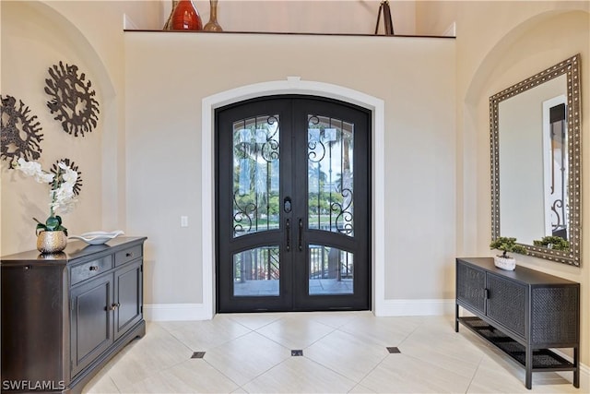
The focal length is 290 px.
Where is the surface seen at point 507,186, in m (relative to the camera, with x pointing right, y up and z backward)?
(2.12, 0.10, -2.88)

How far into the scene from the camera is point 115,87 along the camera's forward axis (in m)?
3.16

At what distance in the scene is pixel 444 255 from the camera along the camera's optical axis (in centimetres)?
349

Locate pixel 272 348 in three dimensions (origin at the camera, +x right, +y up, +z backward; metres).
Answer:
(-0.21, -1.42, -2.71)

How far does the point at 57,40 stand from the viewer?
2604mm

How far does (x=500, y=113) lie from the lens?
2971 millimetres

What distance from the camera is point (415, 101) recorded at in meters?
3.46

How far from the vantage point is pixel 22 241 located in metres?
2.26

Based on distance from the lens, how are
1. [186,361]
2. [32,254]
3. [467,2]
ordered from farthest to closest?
[467,2], [186,361], [32,254]

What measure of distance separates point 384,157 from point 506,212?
52.7 inches

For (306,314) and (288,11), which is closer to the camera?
(306,314)

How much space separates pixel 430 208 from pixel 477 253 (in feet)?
2.39

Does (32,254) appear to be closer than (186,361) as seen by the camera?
Yes

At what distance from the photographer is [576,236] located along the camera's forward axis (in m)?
2.17

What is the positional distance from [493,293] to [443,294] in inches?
41.5

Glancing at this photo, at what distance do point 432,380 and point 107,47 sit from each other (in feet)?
14.2

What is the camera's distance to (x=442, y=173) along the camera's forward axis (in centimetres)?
347

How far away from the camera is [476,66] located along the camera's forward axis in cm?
311

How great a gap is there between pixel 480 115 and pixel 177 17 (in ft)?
12.4

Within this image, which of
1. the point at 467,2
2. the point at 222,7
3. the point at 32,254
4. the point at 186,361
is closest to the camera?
the point at 32,254

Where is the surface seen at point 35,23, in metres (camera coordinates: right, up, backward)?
(-2.16, 1.44, -2.40)

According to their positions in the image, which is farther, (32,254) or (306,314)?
(306,314)

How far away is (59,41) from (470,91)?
4.20 metres
